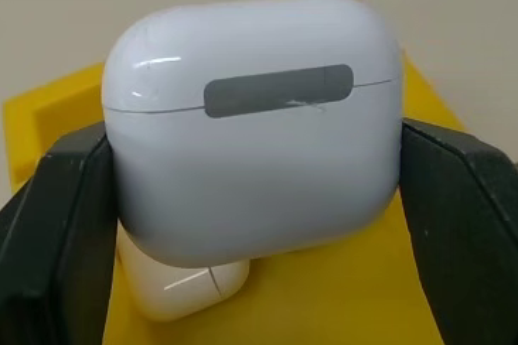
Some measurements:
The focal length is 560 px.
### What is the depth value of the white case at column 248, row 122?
8.5 centimeters.

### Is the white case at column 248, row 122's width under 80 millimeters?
Yes.

